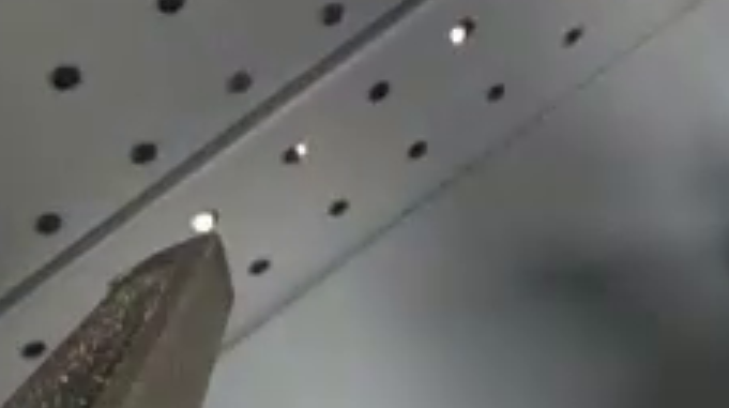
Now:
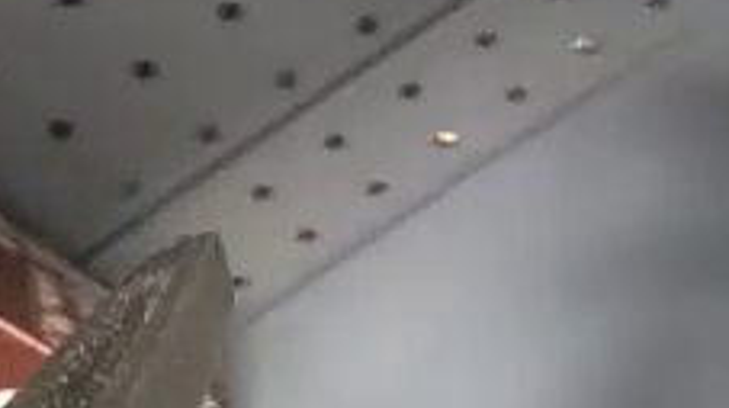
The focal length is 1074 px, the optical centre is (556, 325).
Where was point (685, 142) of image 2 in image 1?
[539, 255]
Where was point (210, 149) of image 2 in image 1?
out of view
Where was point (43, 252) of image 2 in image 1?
out of view
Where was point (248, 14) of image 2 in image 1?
out of view
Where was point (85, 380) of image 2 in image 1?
on the gripper
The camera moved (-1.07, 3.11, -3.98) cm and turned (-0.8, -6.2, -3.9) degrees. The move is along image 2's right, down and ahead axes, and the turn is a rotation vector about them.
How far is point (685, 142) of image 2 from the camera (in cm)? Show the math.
Match in image 1: (539, 255)
Lens distortion: small
Corrected for the turn = (539, 255) rotated by (0.8, 6.2, 3.9) degrees = (661, 243)
Shift in y = 243 - 142 = 101 px
Pixels from centre = 243 - 325 = -82 px
Depth = (focal length * move down - pixels from centre * move ahead) / shift = (1074 * 3.11 - (-82) * (-3.98)) / 101 = (3340.14 - 326.36) / 101 = 3013.78 / 101 = 29.8 cm
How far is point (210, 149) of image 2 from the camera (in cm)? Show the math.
Match in image 1: out of view, so can't triangulate
Estimated depth ~ 27.1 cm
